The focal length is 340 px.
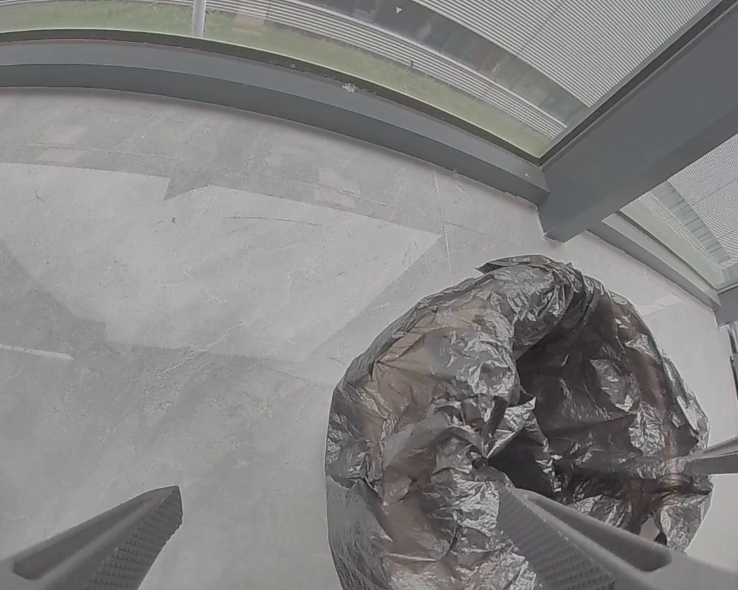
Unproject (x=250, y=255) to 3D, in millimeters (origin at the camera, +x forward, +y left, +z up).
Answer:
(369, 132, 46)

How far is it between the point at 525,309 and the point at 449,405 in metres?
0.065

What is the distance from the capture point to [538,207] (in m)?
0.647

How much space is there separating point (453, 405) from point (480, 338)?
0.029 meters

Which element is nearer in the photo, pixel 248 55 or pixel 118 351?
pixel 118 351

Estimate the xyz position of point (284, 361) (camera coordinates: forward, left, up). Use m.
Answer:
(0.340, 0.087, -0.069)

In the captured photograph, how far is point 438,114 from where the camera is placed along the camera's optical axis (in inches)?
21.31

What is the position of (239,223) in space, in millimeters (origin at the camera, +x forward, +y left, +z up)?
(378, 149, 85)

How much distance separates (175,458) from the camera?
26.0cm

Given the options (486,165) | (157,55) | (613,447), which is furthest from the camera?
(486,165)

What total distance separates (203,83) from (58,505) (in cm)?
53.0

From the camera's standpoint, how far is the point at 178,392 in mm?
284

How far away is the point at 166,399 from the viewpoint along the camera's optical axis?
27.7 cm

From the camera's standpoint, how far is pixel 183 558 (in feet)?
0.743

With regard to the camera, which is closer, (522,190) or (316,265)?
(316,265)

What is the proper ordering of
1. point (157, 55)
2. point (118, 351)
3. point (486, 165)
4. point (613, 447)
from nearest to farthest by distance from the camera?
point (613, 447) → point (118, 351) → point (157, 55) → point (486, 165)

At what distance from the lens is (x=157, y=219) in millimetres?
338

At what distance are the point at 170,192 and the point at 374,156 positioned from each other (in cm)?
30.2

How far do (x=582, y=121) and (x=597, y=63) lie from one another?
114 mm

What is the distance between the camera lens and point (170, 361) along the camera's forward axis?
0.956 ft

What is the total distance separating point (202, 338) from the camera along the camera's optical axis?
1.027ft

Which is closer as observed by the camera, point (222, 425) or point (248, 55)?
point (222, 425)

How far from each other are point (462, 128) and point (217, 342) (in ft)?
1.738
